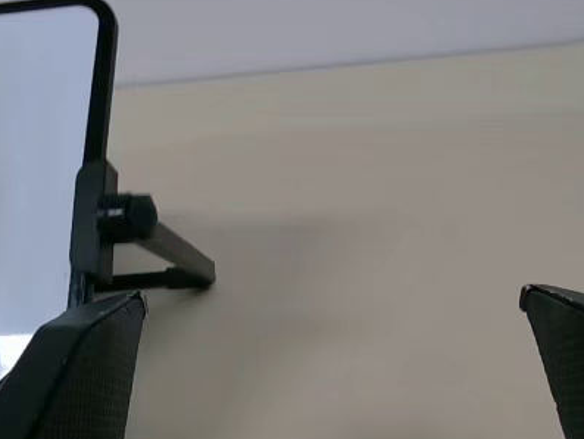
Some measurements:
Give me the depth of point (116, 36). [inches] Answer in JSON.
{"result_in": 8}
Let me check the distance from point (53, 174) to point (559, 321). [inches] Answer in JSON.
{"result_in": 6}
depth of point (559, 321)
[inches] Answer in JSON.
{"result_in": 4}
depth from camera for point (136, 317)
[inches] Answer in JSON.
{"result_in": 4}
